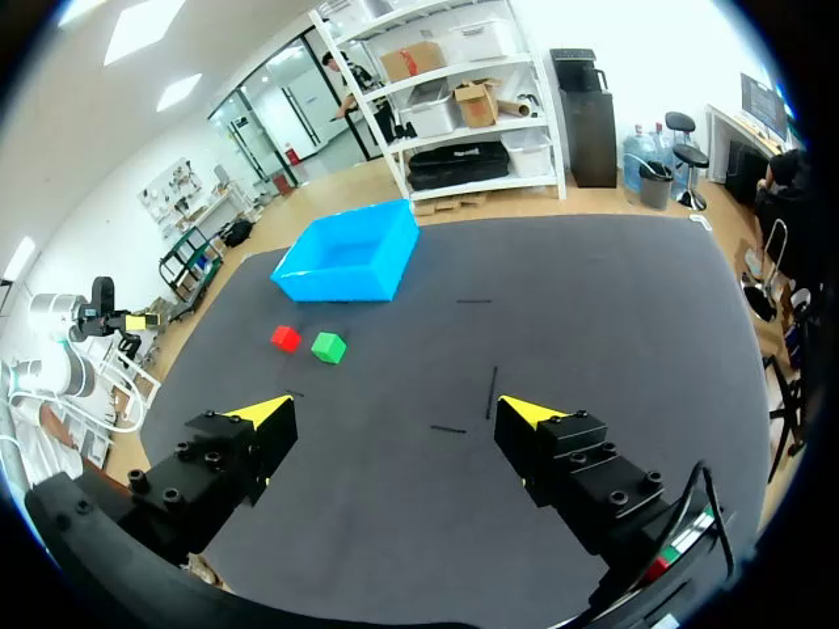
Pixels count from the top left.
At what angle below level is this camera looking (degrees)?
47
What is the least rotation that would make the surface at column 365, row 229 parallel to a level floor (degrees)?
86
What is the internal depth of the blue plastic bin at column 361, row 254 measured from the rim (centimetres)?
7.1
